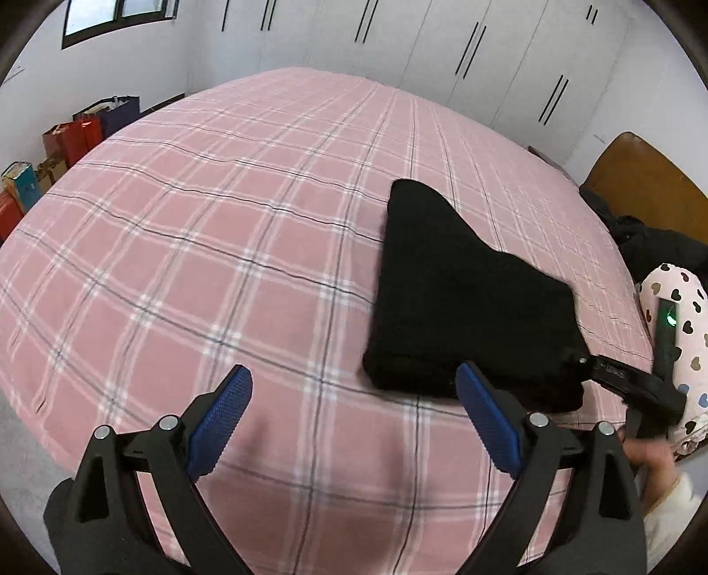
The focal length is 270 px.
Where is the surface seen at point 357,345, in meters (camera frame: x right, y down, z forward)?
(0.005, 0.050, 0.235)

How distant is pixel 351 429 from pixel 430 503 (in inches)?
3.83

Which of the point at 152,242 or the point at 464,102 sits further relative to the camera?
the point at 464,102

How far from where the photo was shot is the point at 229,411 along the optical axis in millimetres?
89

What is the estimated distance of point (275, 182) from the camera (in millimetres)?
345

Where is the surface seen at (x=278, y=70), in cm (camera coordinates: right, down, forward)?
(-33.4, -100.1, 91.7)

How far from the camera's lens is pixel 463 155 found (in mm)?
635

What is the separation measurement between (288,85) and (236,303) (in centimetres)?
87.0

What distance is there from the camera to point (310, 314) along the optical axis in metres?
0.240

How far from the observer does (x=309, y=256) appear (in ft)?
0.916

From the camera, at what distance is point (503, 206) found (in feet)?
1.653

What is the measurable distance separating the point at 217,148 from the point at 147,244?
233 millimetres

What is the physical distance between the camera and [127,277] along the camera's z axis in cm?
20.6

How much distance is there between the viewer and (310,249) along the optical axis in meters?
0.285

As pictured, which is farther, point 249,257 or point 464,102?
point 464,102

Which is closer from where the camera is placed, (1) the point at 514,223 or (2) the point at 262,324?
(2) the point at 262,324

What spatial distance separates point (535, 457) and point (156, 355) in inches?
9.67

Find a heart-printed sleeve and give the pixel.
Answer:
(681, 354)

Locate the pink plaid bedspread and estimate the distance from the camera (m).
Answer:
(199, 230), 0.263 m
